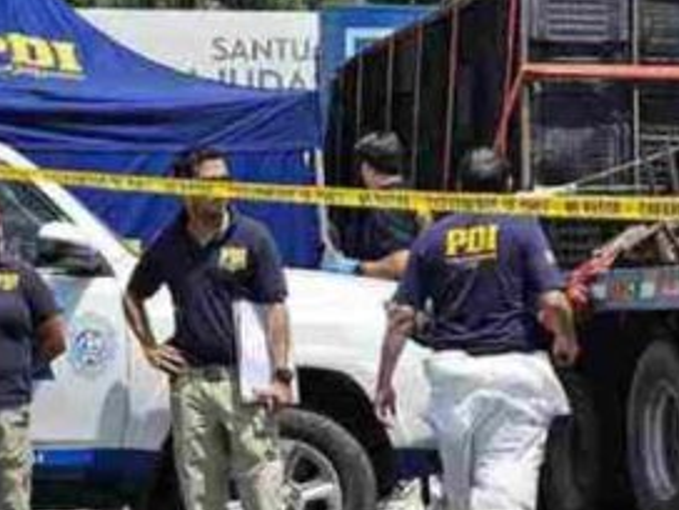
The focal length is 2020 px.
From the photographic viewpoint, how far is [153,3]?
2520 centimetres

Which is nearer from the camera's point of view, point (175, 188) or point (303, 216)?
point (175, 188)

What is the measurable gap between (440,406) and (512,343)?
1.17 feet

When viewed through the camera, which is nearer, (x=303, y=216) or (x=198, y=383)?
(x=198, y=383)

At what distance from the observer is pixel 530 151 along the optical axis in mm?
10503

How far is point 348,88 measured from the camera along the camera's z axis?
1599cm

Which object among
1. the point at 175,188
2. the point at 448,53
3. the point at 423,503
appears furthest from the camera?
the point at 448,53

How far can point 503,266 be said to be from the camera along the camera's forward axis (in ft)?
23.9

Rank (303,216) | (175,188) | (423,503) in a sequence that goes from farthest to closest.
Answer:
(303,216)
(423,503)
(175,188)

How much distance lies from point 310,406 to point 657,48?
146 inches

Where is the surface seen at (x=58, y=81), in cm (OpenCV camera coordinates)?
(-191, -118, 1375)

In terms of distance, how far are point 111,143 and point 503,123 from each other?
3.59 metres

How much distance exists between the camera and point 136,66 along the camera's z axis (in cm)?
1441

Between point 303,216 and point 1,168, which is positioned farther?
point 303,216

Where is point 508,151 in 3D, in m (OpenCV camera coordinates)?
(0.87, -0.54, 10.51)

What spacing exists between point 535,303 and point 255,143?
6567 mm

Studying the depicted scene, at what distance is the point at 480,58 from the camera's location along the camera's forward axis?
37.4 feet

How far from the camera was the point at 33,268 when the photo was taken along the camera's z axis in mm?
7398

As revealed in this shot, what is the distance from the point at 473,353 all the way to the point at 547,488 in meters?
2.46

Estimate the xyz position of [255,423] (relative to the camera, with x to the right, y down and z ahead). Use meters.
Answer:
(-0.30, 0.61, 7.28)

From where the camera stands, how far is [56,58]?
14011mm

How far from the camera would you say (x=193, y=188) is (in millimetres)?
7205

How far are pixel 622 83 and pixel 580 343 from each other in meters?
2.13
